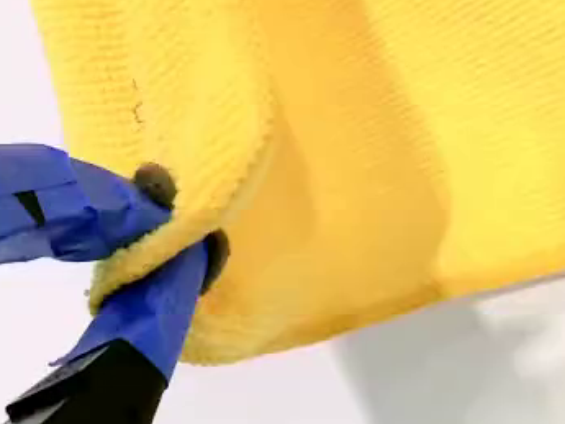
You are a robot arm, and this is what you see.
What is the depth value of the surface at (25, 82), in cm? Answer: 25.7cm.
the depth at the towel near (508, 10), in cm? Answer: 16.1cm.
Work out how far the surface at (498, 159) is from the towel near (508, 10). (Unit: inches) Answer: 1.3in.
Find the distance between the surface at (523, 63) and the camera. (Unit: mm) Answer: 162mm.
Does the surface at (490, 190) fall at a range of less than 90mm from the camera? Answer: Nope.
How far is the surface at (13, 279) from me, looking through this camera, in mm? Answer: 279mm.
